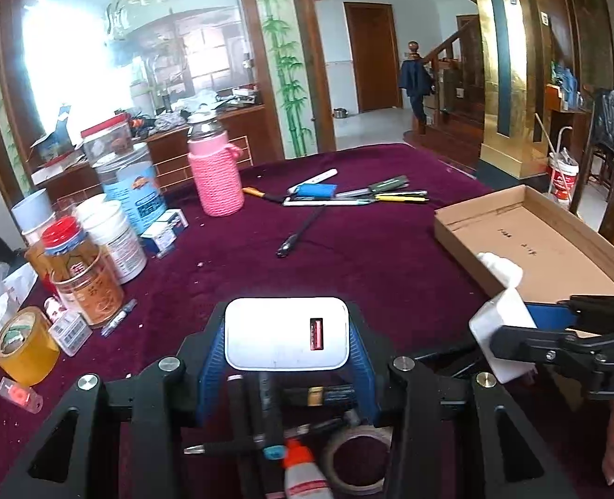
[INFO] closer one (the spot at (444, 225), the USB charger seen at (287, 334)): USB charger seen at (287, 334)
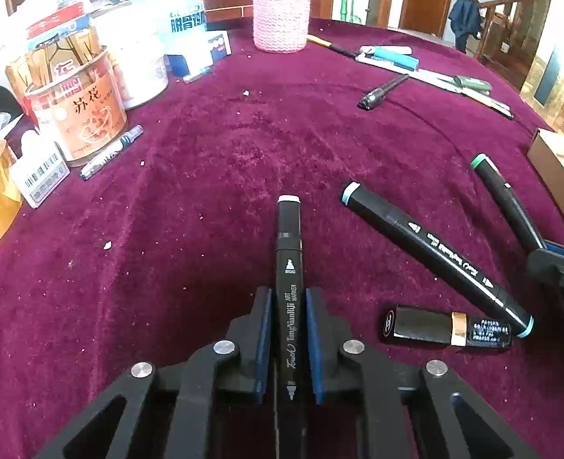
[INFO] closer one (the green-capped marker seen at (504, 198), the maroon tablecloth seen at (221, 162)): green-capped marker
